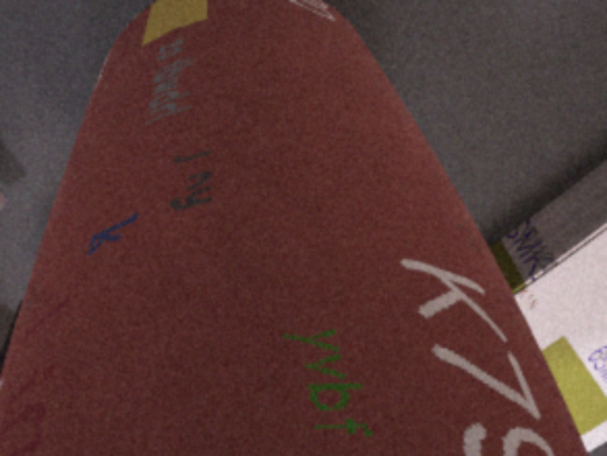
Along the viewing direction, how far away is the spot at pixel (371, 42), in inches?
Roughly 5.4 inches.

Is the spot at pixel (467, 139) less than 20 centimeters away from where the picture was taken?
Yes.

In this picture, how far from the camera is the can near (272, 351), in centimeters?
Roughly 4.1 centimeters.

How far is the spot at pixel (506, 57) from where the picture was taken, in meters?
Roughly 0.144 meters.

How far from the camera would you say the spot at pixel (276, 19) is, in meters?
Roughly 0.097 meters.

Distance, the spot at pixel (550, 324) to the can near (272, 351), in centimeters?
Roughly 15.7 centimeters.

